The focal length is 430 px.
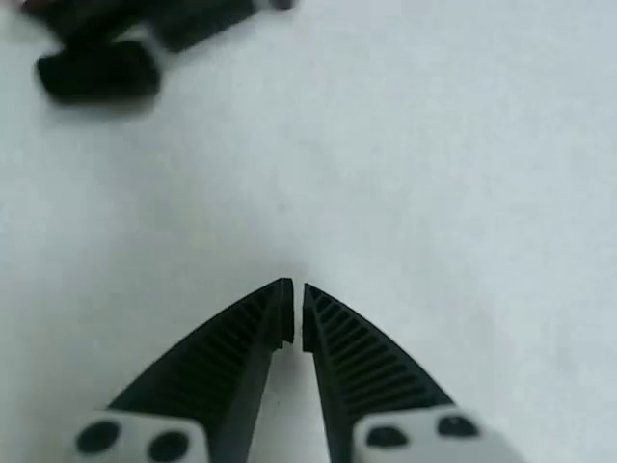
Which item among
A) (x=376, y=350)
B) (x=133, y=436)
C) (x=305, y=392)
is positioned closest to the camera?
(x=133, y=436)

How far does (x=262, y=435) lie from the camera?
0.503ft

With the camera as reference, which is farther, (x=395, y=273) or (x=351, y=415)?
(x=395, y=273)

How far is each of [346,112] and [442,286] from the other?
76mm

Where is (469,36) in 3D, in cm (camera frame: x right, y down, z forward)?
(6.1, -7.8, 17.4)

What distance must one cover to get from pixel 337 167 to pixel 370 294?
50 mm

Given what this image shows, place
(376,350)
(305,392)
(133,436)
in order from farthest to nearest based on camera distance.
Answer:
(305,392) > (376,350) > (133,436)

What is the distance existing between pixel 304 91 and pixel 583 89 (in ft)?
0.366

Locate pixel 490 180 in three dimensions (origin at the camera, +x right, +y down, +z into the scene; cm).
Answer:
(6.7, -2.0, 16.8)

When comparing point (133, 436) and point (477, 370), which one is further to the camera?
point (477, 370)

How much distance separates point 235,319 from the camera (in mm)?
112

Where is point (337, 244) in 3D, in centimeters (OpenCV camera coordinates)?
(0.8, 0.5, 16.2)

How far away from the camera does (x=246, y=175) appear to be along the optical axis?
0.163 meters

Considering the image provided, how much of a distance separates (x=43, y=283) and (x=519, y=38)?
203 mm

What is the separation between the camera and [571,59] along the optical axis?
174mm

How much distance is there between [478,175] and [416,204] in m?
0.027

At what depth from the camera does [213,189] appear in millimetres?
162

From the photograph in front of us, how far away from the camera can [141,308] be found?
0.510 ft

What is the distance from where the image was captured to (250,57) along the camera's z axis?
0.168 meters

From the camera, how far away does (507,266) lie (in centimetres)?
16.5

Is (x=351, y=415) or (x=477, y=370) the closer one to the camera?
(x=351, y=415)

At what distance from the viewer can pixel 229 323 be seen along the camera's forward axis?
111 mm

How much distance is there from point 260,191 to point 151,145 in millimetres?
44
